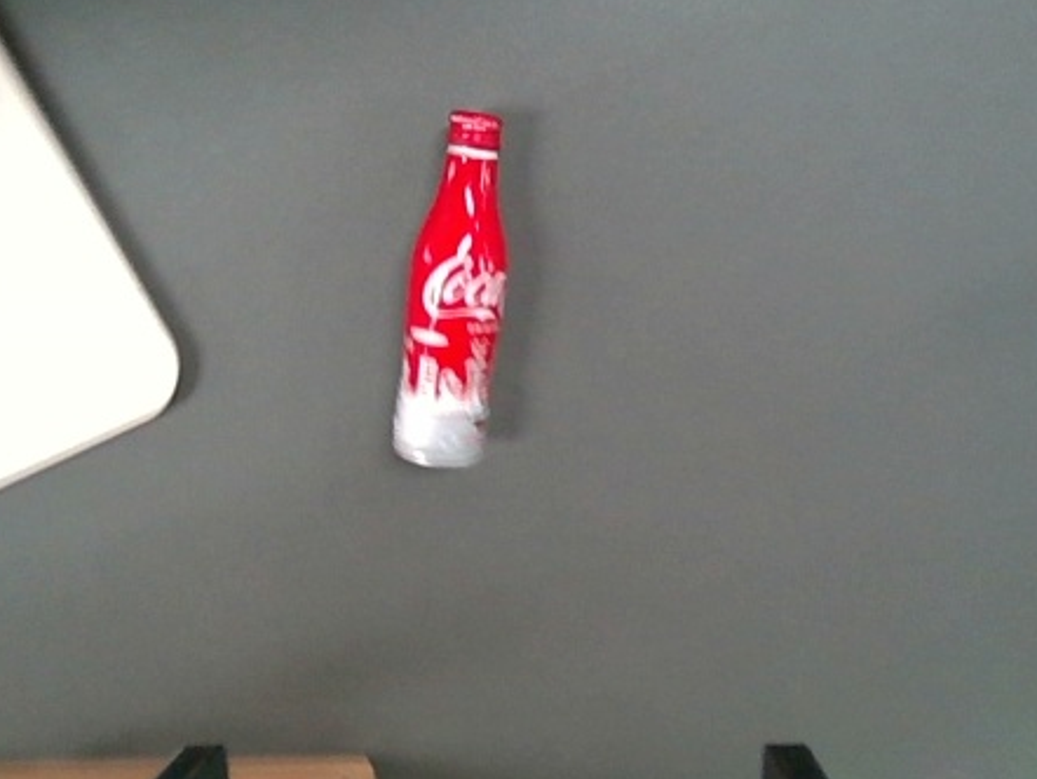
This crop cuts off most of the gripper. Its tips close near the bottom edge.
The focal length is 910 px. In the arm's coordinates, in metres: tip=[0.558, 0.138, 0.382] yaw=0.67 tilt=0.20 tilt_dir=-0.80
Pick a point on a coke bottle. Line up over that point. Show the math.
Coke bottle: at (456, 285)
Going straight down, the gripper lands at: (514, 335)
Offset right in the picture ≈ -0.028 m
Offset up in the picture ≈ 0.034 m
Picture right, in the arm's axes = (cos(yaw), sin(yaw)) = (cos(0.67), sin(0.67)) = (0.784, 0.621)
Picture up, in the arm's axes = (-sin(yaw), cos(yaw)) = (-0.621, 0.784)
Move = offset right × picture right + offset up × picture up = -0.028 × (0.784, 0.621) + 0.034 × (-0.621, 0.784) = (-0.043, 0.009) m
New position = tip + move = (0.558, 0.138) + (-0.043, 0.009) = (0.515, 0.147) m
Length of the move = √((-0.043)² + 0.009²) = 0.044 m
Already lined up (within 0.02 m)? 0.044 ≥ 0.02, so no
